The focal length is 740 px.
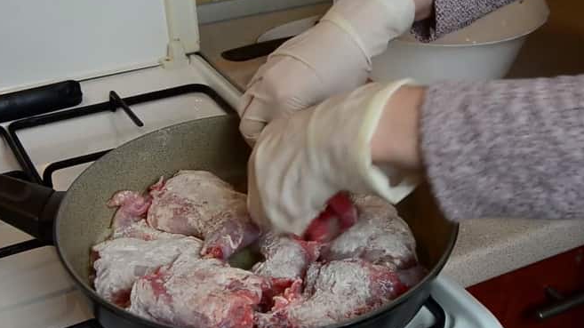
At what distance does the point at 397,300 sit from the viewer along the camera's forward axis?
45 cm

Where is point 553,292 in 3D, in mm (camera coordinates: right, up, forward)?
(256, -126, 716)

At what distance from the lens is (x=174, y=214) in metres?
0.61

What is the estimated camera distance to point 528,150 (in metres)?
0.43

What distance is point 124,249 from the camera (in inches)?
21.9

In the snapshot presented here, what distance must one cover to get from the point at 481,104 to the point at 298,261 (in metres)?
0.19

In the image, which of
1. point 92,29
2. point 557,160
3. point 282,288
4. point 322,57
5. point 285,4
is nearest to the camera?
point 557,160

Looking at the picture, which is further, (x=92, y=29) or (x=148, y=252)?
(x=92, y=29)

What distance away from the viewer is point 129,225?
610 millimetres

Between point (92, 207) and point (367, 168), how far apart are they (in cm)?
25

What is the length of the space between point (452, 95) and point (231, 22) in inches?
24.7

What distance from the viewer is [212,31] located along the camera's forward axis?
3.31ft

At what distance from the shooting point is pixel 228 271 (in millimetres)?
518

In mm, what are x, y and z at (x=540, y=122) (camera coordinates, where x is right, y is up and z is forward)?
(147, 25, 432)

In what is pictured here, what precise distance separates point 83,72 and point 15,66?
74mm

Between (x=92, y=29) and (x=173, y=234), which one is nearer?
(x=173, y=234)

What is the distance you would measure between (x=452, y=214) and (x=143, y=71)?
1.70 feet

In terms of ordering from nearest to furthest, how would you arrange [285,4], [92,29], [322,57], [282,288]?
[282,288] → [322,57] → [92,29] → [285,4]

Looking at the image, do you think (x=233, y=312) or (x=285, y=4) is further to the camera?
(x=285, y=4)

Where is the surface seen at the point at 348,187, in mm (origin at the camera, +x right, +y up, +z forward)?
(38, -16, 505)

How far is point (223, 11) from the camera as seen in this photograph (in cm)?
104

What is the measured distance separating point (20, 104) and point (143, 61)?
0.54 ft

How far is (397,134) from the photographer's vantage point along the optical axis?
0.47m
